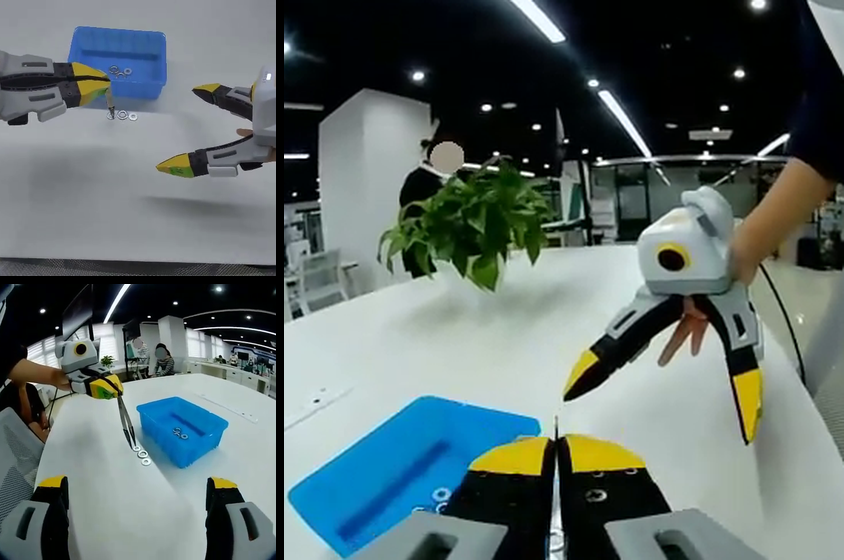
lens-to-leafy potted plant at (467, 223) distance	0.61 m
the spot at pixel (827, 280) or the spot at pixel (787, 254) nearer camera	the spot at pixel (827, 280)
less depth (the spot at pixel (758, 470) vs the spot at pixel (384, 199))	the spot at pixel (758, 470)
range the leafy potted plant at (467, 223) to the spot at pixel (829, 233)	5.64 m
